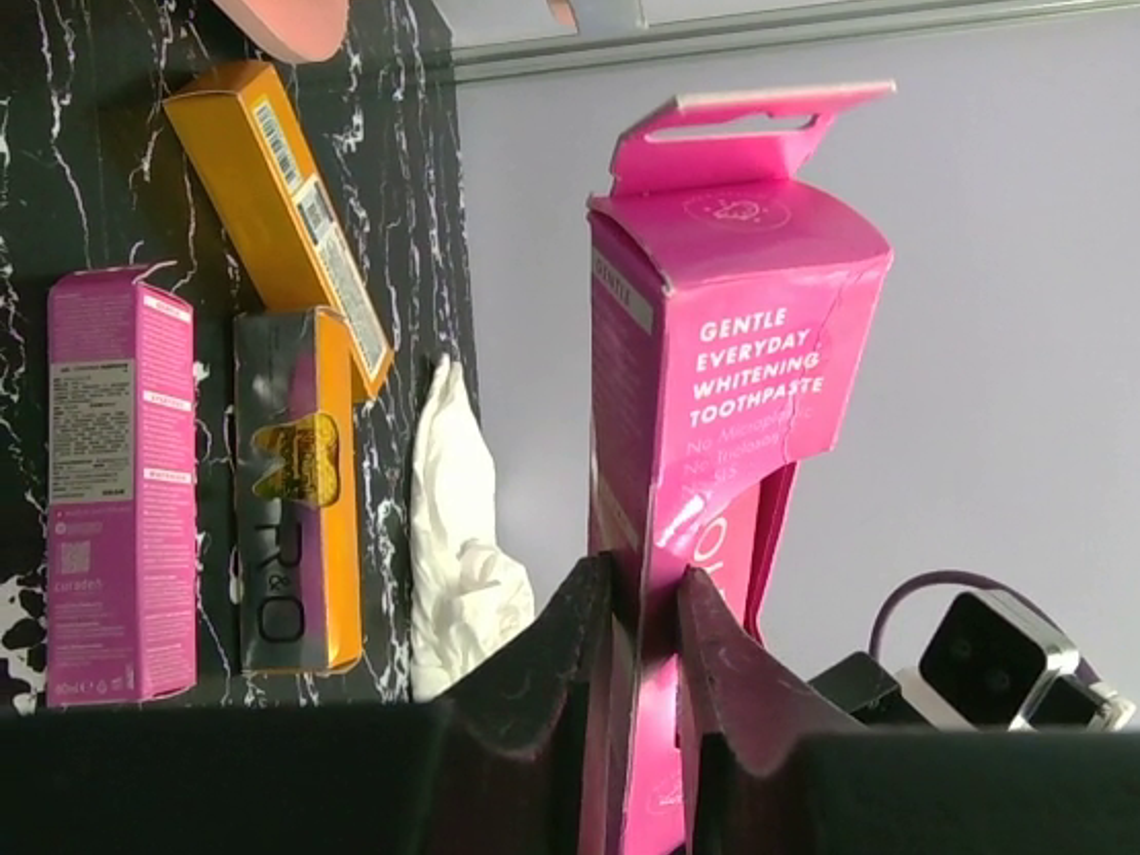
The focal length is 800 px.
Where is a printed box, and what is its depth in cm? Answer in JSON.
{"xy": [235, 120], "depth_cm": 38.3}
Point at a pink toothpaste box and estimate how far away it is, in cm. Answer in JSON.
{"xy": [120, 566], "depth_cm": 29.4}
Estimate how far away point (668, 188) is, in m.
0.118
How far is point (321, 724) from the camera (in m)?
0.033
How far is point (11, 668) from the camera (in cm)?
28.0
